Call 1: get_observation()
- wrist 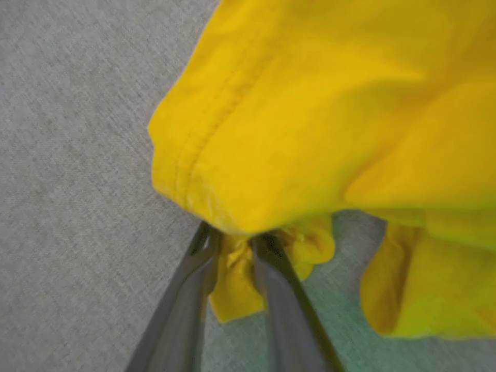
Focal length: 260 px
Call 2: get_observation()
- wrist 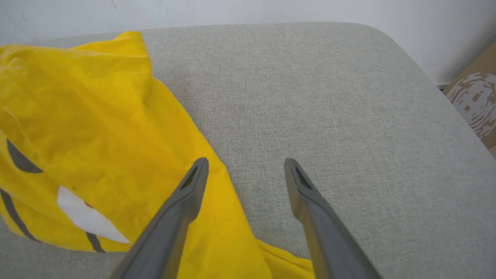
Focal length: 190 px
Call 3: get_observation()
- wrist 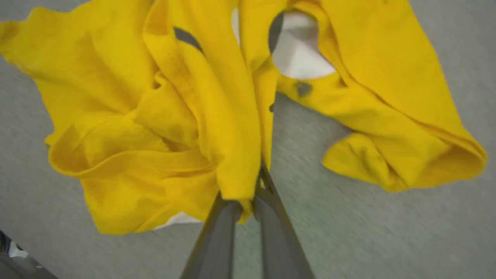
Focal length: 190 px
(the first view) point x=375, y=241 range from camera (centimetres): 9.0
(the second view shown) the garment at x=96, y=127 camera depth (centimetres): 12.8
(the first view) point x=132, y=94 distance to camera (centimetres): 9.5
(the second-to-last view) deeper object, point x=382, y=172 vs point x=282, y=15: point x=282, y=15
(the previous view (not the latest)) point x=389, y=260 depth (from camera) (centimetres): 13.9
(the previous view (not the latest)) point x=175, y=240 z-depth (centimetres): 6.4
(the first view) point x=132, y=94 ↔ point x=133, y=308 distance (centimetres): 8.0
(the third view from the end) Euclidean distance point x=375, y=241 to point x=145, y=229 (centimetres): 8.2
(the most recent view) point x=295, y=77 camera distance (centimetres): 10.9
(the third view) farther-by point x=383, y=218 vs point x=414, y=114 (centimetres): 2.0
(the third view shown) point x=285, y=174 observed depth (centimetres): 12.0
